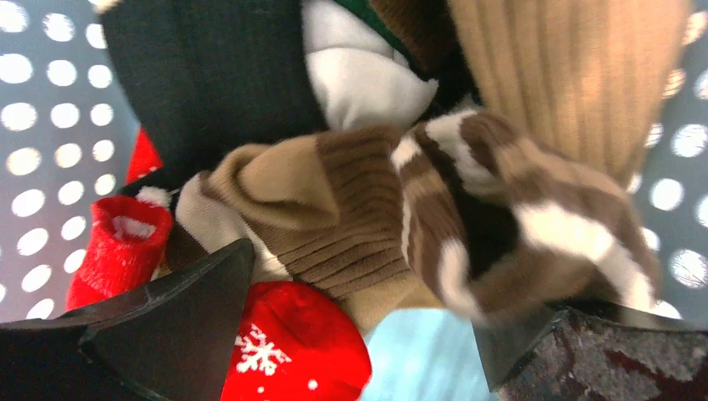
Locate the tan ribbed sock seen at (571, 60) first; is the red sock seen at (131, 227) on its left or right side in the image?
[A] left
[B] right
[A] left
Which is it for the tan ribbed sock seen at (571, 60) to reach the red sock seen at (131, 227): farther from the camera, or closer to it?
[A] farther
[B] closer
[A] farther
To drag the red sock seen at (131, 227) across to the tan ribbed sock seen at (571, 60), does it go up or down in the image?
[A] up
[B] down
[A] up
